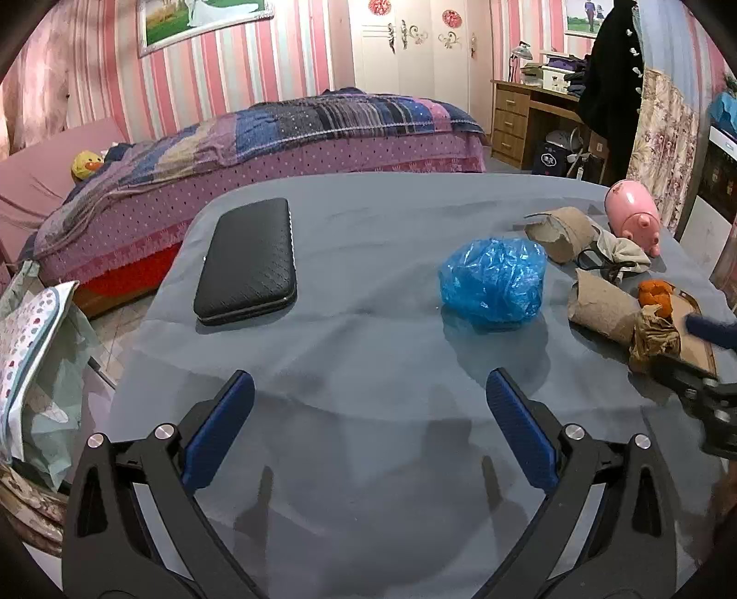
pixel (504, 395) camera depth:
9.2 cm.
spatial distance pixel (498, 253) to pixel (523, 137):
237.0 cm.
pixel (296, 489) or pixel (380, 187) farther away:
Pixel (380, 187).
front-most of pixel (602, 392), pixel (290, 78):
Pixel (602, 392).
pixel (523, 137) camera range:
179.2 cm.
